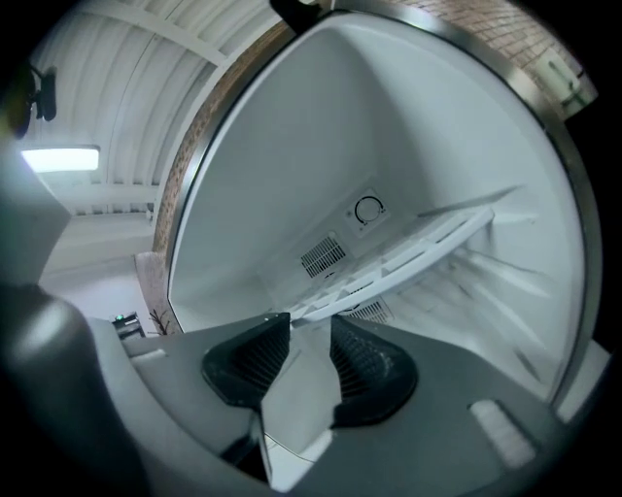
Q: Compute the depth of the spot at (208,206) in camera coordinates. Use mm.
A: That's 100 mm.
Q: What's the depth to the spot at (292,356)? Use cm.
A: I'd say 27.2 cm.
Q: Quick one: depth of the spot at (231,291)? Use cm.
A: The depth is 28.4 cm.
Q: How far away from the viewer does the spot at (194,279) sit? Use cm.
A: Its depth is about 17.8 cm.
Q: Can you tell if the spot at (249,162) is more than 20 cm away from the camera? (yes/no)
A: No.
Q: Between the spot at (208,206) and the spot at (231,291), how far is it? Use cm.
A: My estimate is 24.2 cm.
